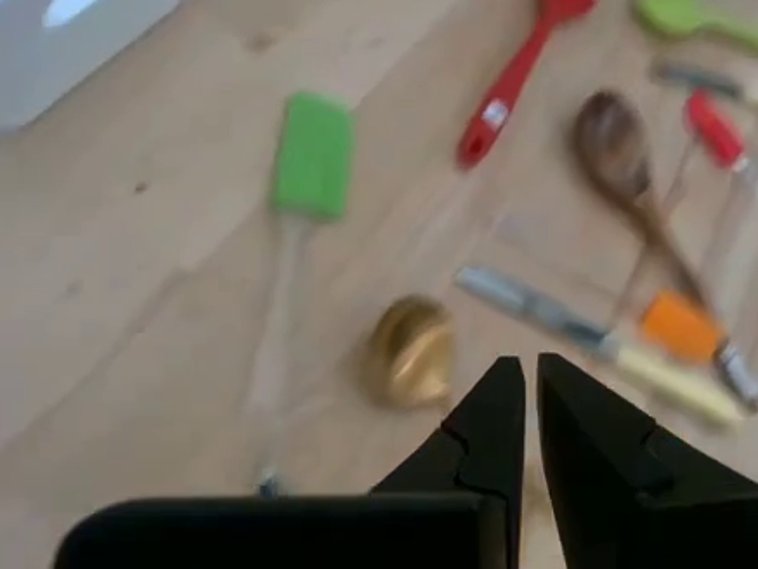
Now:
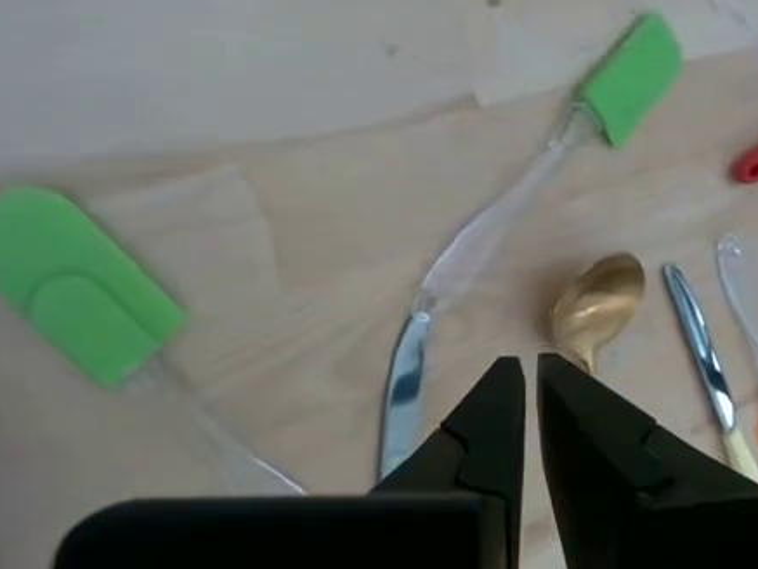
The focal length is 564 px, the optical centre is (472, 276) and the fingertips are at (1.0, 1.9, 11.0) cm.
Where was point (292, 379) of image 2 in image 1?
out of view
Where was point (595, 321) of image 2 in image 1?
[420, 365]
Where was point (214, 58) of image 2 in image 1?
out of view
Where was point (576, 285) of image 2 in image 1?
[378, 355]
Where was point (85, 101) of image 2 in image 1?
out of view
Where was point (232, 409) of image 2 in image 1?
out of view
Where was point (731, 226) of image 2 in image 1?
[495, 201]
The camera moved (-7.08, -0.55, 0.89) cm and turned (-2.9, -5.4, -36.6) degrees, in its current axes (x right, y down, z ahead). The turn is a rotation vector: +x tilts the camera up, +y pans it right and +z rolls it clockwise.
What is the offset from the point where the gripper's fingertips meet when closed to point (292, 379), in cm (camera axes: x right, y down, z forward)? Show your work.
Same point in image 1: out of view, so can't triangulate
Depth by eye ~ 20.6 cm
Right of the camera = (x - centre x) * depth / focal length = (292 - 472) * 20.6 / 564 = -6.6 cm
Down from the camera = (y - centre y) * depth / focal length = (379 - 276) * 20.6 / 564 = 3.8 cm
From the fingertips = (right, down, depth) - fingertips = (-6.6, 3.8, 20.6) - (1.0, 1.9, 11.0) = (-7.6, 1.9, 9.6) cm
Between the fingers? no
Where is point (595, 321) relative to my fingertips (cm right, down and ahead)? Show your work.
Same point in image 1: (420, 365)
Lens distortion: small
Corrected for the turn = (420, 365) rotated by (2.9, 5.4, 36.6) degrees = (436, 306)
Parallax in x = 436 - 595 = -159 px
Pixels from centre = 436 - 472 = -36 px
Depth = (focal length * move right - pixels from centre * move ahead) / parallax = (564 * (-7.08) - (-36) * 0.89) / (-159) = (-3993.12 - (-32.04)) / (-159) = -3961.08 / (-159) = 24.9 cm
Right of the camera = (x - centre x) * depth / focal length = (595 - 472) * 24.9 / 564 = 5.4 cm
Down from the camera = (y - centre y) * depth / focal length = (321 - 276) * 24.9 / 564 = 2.0 cm
From the fingertips = (right, down, depth) - fingertips = (5.4, 2.0, 24.9) - (1.0, 1.9, 11.0) = (4.4, 0.1, 13.9) cm
Between the fingers? no
